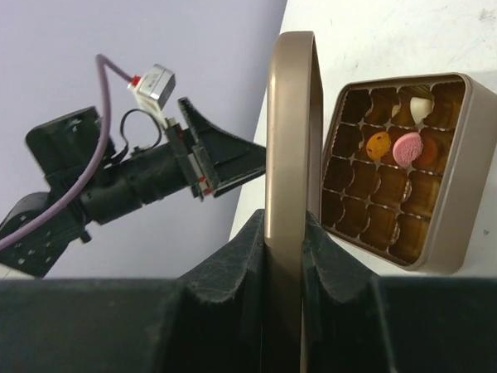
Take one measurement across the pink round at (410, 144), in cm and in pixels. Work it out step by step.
Real size ~ 3.5 cm
Endpoints: (395, 160), (419, 136)
Size in the image = sqrt((419 - 395)**2 + (160 - 136)**2) = 34 px
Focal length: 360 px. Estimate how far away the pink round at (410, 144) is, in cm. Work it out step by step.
Depth = focal length * real size / size in the image = 360 * 3.5 / 34 = 37.1 cm
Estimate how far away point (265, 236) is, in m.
0.107
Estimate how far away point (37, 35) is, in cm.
60.7
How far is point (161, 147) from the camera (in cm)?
39.4
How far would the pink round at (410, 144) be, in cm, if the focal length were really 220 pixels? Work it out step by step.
Depth = focal length * real size / size in the image = 220 * 3.5 / 34 = 22.6 cm
